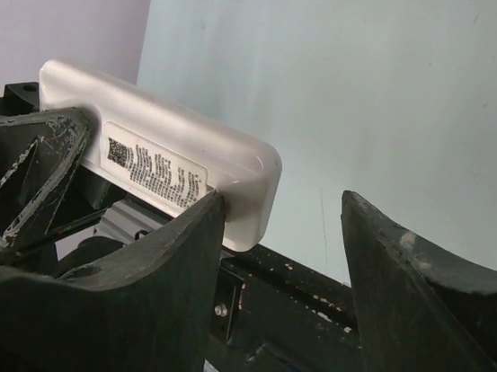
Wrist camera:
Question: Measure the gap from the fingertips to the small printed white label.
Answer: About 0.058 m

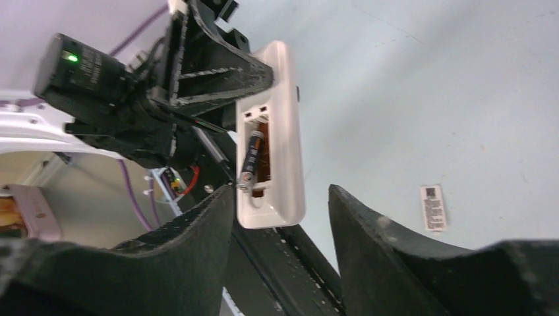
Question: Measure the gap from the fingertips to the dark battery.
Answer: About 0.038 m

